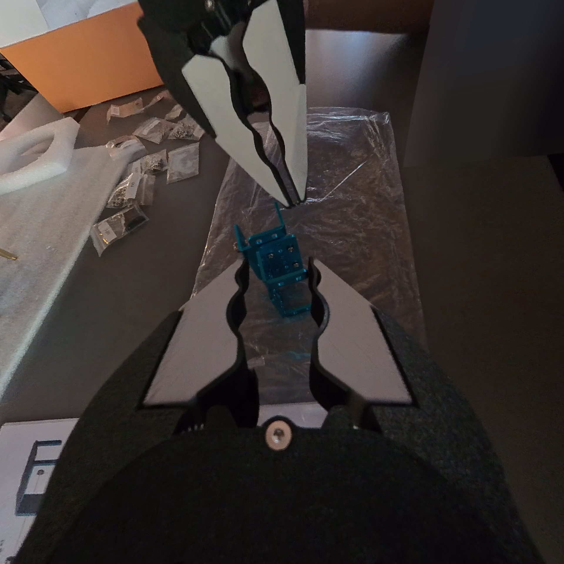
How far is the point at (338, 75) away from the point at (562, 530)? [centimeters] 42.6 cm.
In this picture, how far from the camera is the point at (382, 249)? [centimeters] 18.7 cm.
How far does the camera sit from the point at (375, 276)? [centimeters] 17.8 cm.
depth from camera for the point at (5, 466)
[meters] 0.167 m.
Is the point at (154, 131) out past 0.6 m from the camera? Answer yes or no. No.
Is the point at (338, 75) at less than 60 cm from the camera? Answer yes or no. Yes.
